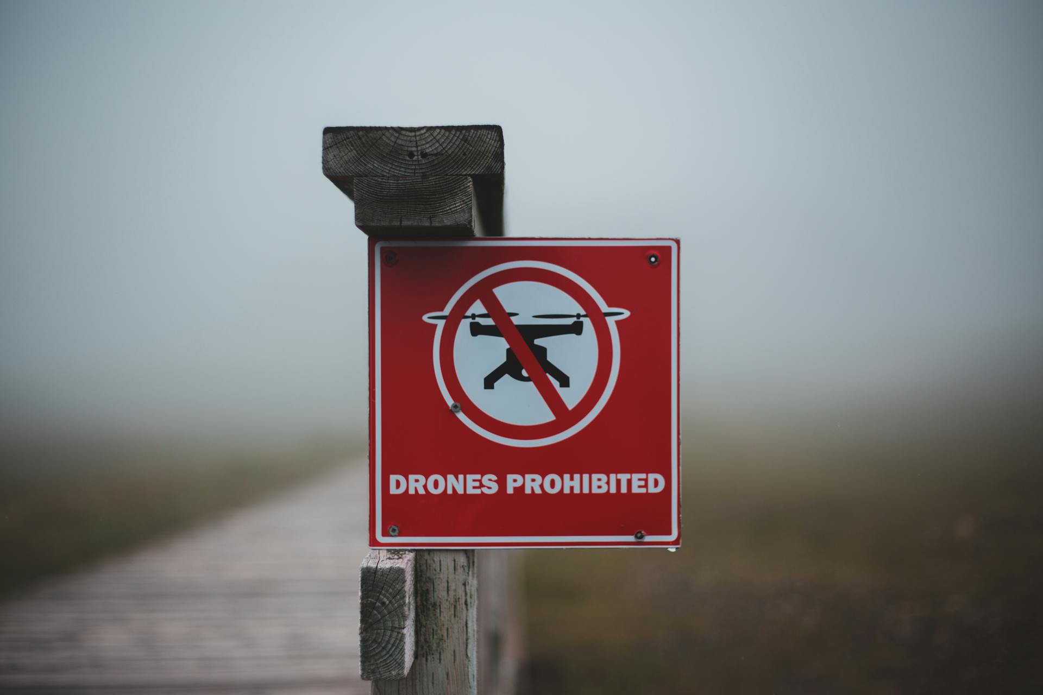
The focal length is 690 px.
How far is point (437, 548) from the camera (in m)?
0.57
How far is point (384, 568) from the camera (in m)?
0.54
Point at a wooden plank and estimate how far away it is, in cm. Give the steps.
Position in the image: (418, 177)
Edges: (322, 165), (502, 190)
Size in pixels = √((502 - 322)² + (190 - 165)²) = 182 px
Real size ≈ 13.8 cm
Depth = focal length × real size / size in pixels = 690 × 13.8 / 182 = 52.3 cm
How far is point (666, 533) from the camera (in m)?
0.57
